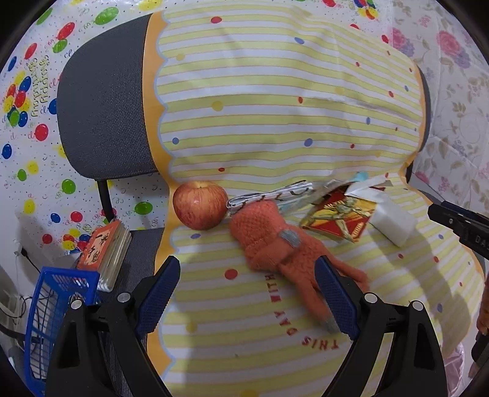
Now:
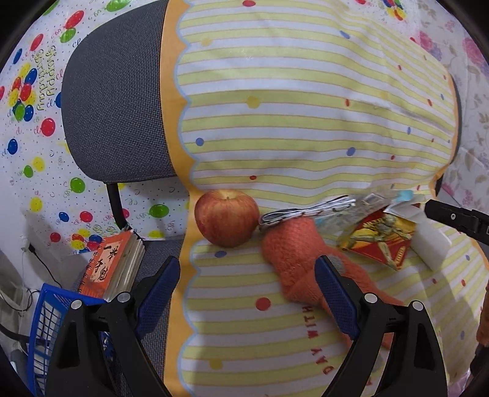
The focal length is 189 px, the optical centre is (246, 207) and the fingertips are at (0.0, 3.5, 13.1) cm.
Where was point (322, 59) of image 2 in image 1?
[275, 65]
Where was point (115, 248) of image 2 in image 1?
[105, 235]
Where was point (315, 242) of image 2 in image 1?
[276, 221]
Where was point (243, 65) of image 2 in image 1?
[209, 76]
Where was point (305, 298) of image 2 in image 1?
[266, 265]
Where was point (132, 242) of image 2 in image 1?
[120, 229]
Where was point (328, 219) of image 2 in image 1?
[288, 201]
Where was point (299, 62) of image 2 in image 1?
[255, 69]
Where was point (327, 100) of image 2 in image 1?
[280, 100]
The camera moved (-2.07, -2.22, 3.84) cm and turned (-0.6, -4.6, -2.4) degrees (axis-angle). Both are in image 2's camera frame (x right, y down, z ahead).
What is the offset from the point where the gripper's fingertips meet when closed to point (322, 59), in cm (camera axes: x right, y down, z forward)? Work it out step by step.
Match in image 1: (275, 65)
Lens distortion: too large to triangulate
Depth: about 14.5 cm
Right of the camera: about 8.3 cm
Down from the camera: about -16.1 cm
Offset = (right, down, depth) - fingertips = (8.3, -16.1, 14.5) - (0.0, 3.5, 13.1) = (8.3, -19.6, 1.4) cm
Would closing now pinch that exact spot? no
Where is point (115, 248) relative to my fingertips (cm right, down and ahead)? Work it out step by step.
Match in image 1: (105, 235)
Lens distortion: too large to triangulate
Depth: about 19.4 cm
Right of the camera: about -16.6 cm
Down from the camera: about 5.1 cm
Offset = (right, down, depth) - fingertips = (-16.6, 5.1, 19.4) - (0.0, 3.5, 13.1) = (-16.6, 1.6, 6.3) cm
Would closing now pinch that exact spot? no
